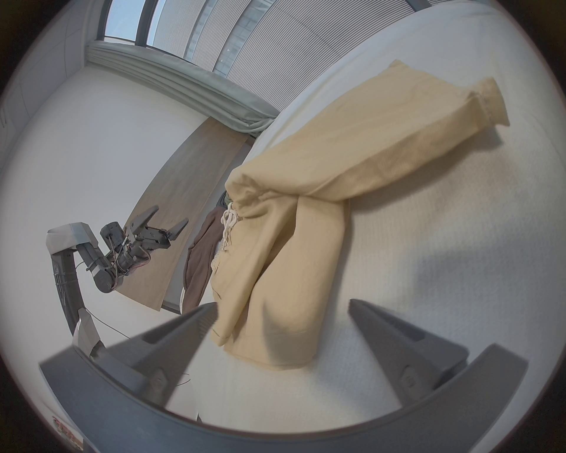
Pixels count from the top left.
Prompt: Measure the point at column 212, row 244 to the point at column 204, row 230, straight line. In metres, please. No need to be exact. Tell me briefly.
Response: Around 0.15 m, point to point.

Prompt: Is the point at column 229, row 270 more distant from the camera than 0.1 m? Answer yes or no.
Response: Yes

Prompt: Find out if the point at column 253, row 184 is farther than 0.09 m from the camera
Answer yes or no.
Response: Yes

